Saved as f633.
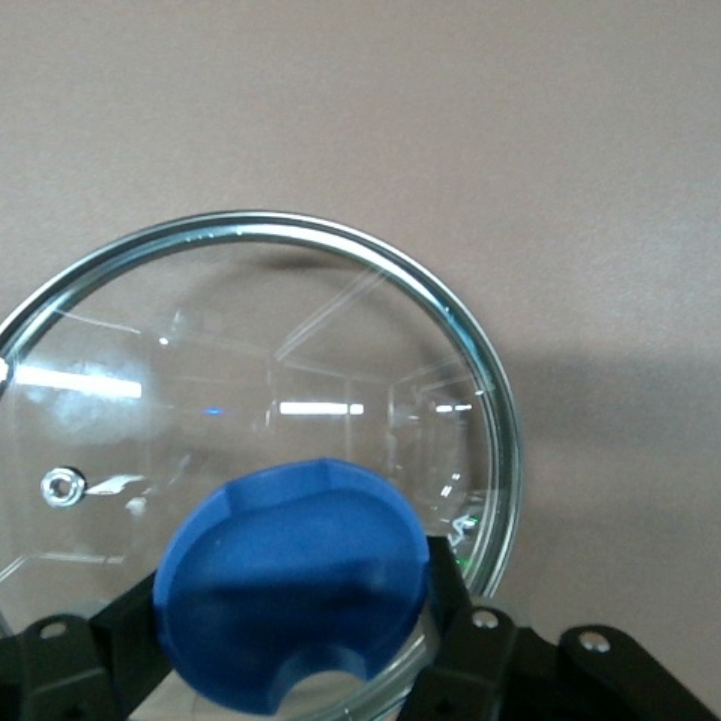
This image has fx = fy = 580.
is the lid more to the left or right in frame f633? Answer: left
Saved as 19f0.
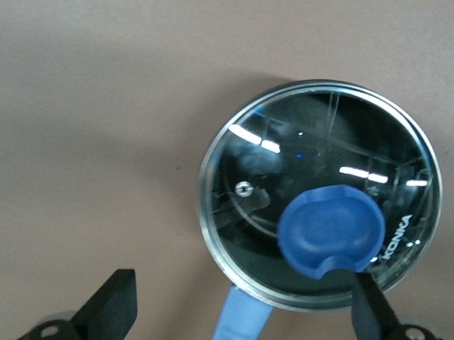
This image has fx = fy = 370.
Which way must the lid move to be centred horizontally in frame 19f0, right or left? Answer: left
